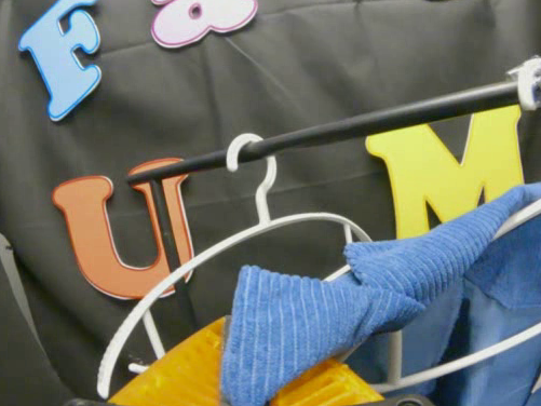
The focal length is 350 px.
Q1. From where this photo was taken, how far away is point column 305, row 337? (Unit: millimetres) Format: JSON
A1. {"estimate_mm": 106}

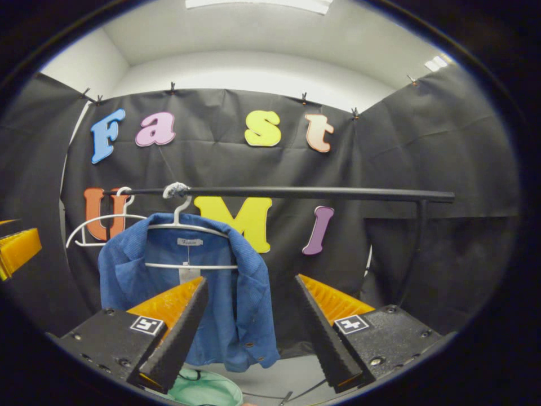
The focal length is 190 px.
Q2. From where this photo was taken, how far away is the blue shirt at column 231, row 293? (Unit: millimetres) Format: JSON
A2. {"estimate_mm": 353}

